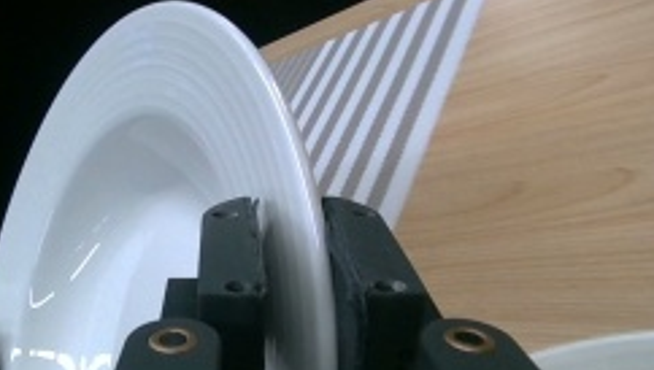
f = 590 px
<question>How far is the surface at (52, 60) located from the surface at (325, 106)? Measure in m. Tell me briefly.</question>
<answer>It's about 0.853 meters.</answer>
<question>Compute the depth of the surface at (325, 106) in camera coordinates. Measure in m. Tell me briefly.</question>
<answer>The surface at (325, 106) sits about 0.435 meters away.</answer>
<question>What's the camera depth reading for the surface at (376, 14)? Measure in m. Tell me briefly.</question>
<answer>The depth is 0.493 meters.</answer>
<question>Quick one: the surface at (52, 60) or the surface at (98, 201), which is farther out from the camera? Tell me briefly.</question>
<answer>The surface at (52, 60) sits farther back.</answer>
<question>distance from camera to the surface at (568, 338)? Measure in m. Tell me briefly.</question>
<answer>I'd say 0.208 meters.</answer>
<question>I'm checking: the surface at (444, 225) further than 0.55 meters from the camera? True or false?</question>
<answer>False</answer>
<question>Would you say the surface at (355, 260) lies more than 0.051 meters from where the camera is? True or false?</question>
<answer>True</answer>
